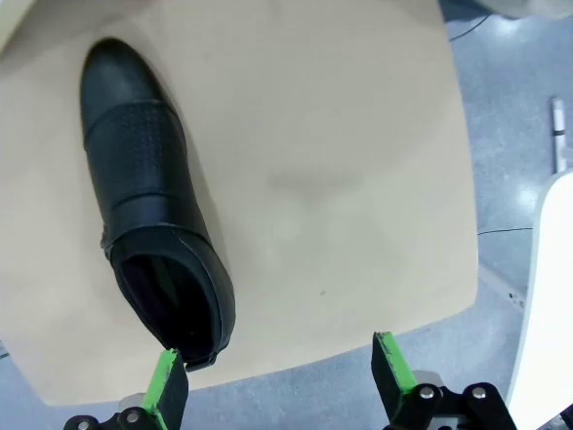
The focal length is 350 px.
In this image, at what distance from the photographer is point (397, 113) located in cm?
30.4

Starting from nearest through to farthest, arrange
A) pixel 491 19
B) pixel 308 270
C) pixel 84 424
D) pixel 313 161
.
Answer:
pixel 84 424 < pixel 313 161 < pixel 308 270 < pixel 491 19

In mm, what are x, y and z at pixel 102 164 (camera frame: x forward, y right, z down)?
(238, -137, -39)

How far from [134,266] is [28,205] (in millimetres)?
173

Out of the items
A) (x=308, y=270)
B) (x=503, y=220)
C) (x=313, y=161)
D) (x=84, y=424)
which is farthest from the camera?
(x=503, y=220)

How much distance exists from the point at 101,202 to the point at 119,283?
6.4cm

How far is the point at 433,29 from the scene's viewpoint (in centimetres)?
28.3

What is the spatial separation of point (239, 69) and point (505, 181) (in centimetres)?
140.2

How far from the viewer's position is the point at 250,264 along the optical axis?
13.00 inches

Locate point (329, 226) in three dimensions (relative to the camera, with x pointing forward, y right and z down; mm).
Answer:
(328, 40, 11)

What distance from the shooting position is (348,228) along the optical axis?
13.01 inches

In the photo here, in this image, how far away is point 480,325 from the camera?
1494 mm

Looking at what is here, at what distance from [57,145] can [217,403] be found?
58.91 inches

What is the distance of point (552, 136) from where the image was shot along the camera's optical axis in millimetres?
1262

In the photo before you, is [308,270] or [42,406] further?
[42,406]

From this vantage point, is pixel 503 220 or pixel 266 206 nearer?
pixel 266 206

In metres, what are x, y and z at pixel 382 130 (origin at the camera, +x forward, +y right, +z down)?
(0.307, 0.086, -0.077)

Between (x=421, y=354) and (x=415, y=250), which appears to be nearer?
(x=415, y=250)

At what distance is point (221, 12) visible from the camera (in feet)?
0.86

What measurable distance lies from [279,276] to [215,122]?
15.5 cm

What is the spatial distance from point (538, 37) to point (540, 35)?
0.067 ft

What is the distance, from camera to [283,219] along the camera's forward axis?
12.67 inches

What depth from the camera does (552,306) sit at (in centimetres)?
40.9
